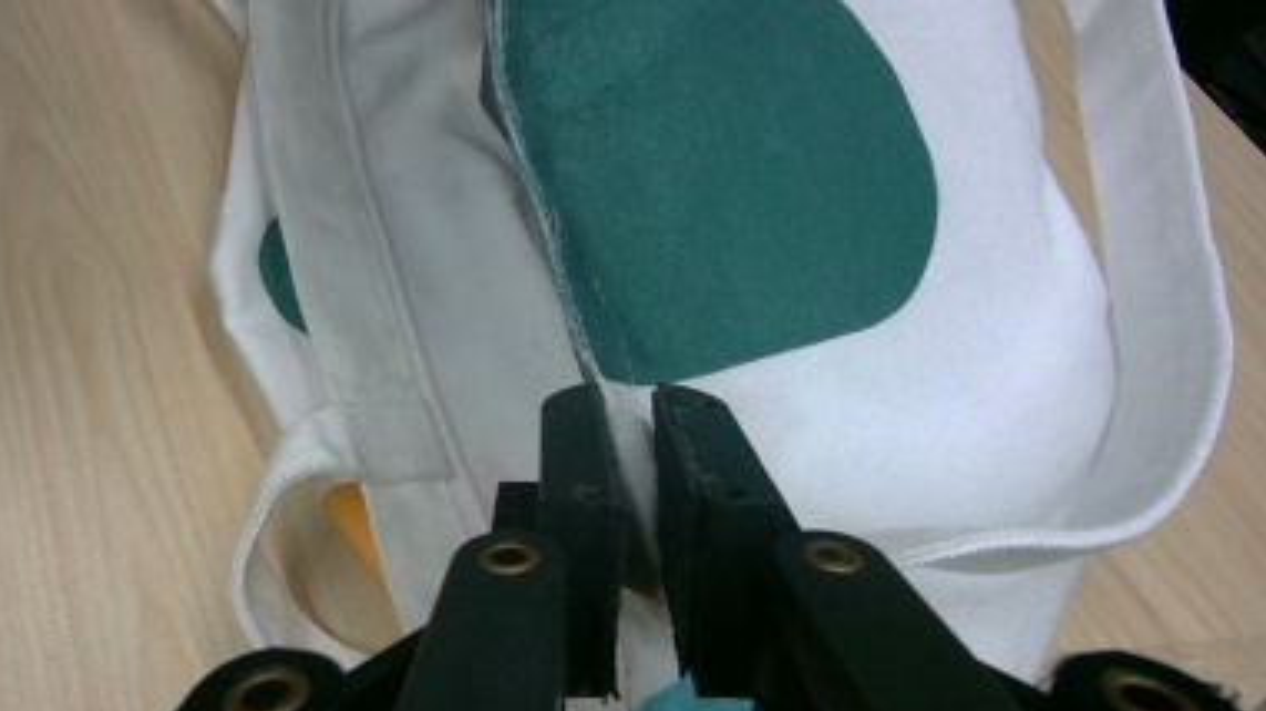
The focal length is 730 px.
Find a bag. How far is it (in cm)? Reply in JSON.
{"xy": [762, 224], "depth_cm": 16.3}
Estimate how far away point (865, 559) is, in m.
0.07
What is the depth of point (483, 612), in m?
0.06
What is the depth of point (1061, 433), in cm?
16.3
